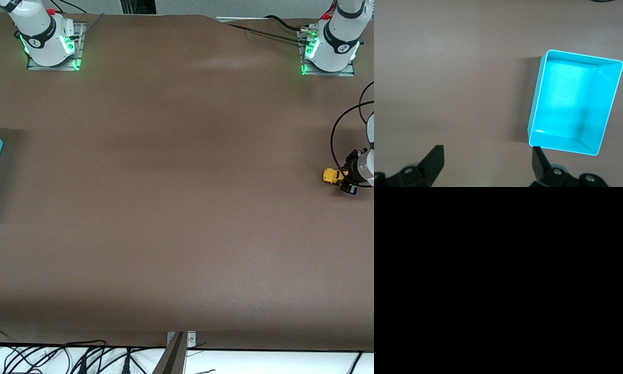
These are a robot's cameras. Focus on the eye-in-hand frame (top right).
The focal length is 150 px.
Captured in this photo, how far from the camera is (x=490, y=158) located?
2.050 feet

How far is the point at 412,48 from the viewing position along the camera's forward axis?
0.562 meters

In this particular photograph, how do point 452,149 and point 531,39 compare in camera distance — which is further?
point 452,149

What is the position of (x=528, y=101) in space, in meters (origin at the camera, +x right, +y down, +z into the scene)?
(0.113, 0.028, 0.584)

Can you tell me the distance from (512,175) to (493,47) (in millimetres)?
528

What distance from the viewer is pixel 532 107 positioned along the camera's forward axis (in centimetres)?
54.9

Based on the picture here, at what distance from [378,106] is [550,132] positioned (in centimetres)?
69.8

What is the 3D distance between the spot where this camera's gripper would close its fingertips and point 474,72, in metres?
0.439

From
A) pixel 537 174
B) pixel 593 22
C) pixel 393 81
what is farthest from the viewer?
pixel 393 81

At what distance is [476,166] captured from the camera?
0.632 m

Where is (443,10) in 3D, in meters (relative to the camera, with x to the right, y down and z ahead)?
(-0.202, -0.302, 0.539)

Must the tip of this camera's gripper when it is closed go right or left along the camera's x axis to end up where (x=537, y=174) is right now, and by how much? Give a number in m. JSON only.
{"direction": "right", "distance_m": 0.043}

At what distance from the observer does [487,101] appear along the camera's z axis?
0.588 m

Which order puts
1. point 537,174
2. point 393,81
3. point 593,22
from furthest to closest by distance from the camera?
1. point 393,81
2. point 593,22
3. point 537,174

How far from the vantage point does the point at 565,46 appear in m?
0.549

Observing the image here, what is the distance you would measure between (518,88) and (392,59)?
1.631ft

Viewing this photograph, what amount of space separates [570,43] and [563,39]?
0.108 ft

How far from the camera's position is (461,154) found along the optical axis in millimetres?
625

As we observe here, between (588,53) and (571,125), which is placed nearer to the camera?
(588,53)

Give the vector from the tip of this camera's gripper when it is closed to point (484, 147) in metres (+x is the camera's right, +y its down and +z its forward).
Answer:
(-0.051, 0.158, 0.454)

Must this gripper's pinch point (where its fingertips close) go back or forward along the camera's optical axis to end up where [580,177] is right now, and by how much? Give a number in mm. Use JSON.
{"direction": "back", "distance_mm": 66}

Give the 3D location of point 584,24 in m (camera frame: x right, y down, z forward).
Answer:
(0.305, -0.250, 0.536)

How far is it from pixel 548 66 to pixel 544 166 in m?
0.497

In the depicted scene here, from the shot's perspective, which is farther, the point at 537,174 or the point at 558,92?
the point at 558,92

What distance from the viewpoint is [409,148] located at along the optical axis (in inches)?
24.65

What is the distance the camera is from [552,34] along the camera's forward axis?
0.544m

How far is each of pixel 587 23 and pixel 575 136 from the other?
0.427m
